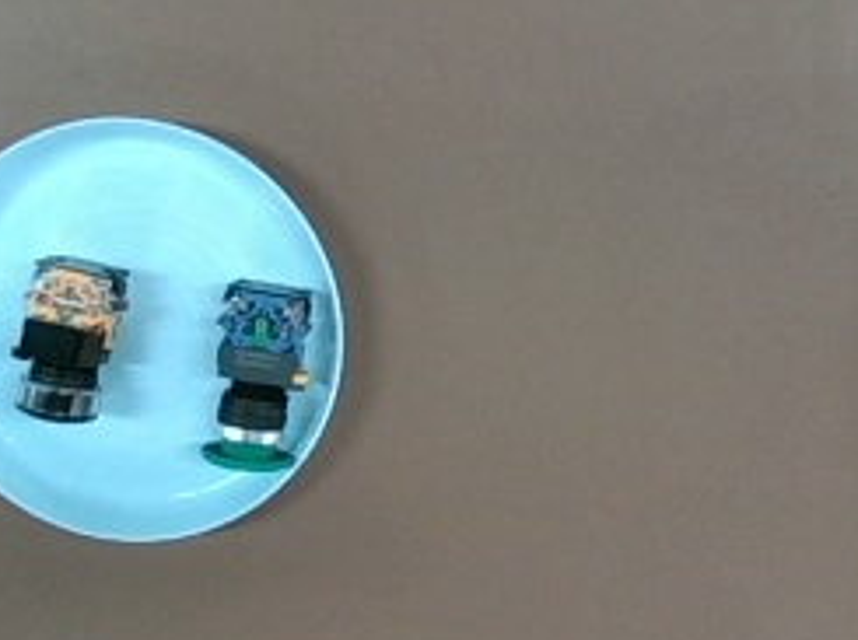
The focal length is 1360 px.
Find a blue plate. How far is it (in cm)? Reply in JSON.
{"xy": [159, 201], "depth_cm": 58.7}
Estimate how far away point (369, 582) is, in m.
0.615
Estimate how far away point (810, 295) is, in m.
0.589
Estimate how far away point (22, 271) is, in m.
0.595
